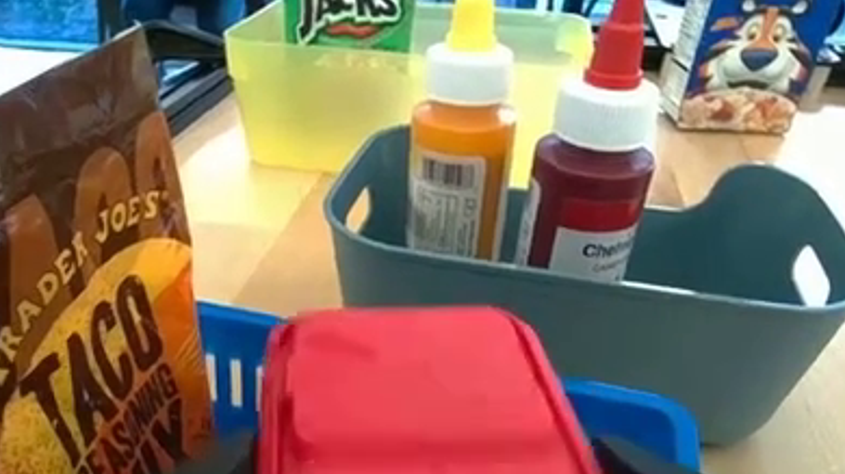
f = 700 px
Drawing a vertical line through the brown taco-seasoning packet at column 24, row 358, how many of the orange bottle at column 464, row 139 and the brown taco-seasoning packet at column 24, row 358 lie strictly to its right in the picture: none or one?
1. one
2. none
1
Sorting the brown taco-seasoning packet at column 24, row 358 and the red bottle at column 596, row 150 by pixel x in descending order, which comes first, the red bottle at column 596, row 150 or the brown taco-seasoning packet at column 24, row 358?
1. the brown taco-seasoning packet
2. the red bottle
2
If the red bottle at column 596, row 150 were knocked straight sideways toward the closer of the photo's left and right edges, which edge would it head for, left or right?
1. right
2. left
1
